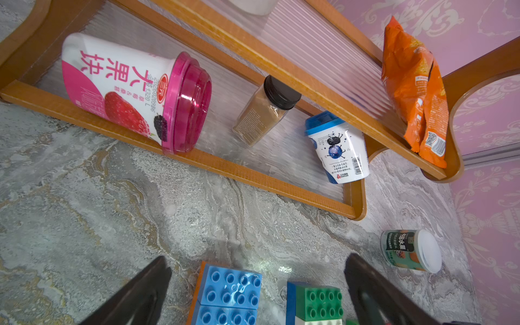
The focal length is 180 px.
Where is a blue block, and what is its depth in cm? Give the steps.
Location: (230, 288)
Edge pixels: (201, 283), (259, 293)
Apparent size = √((259 - 201)² + (293 - 283)²) = 59 px
Actual size ≈ 6.5 cm
Depth = focal length × actual size / apparent size = 180 × 6.5 / 59 = 19.8 cm
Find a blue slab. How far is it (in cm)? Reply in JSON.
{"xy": [291, 285], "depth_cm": 25.5}
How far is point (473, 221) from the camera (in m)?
0.61
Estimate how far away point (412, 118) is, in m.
0.18
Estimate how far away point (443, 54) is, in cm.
39.9
